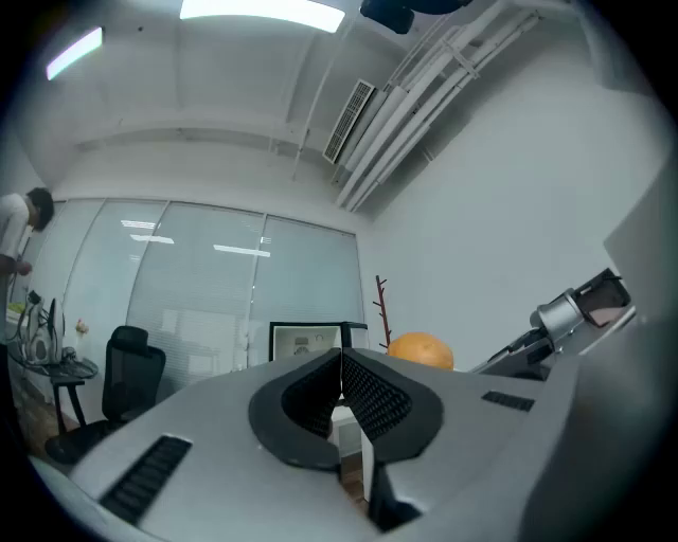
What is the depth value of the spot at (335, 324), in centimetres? 89.7 centimetres
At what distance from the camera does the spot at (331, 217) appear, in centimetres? 184.8 centimetres
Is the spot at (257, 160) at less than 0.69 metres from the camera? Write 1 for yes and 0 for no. 0
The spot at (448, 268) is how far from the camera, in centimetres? 106.9 centimetres
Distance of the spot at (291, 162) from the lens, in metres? 1.937 metres
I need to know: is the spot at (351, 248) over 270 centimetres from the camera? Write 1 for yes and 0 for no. 0
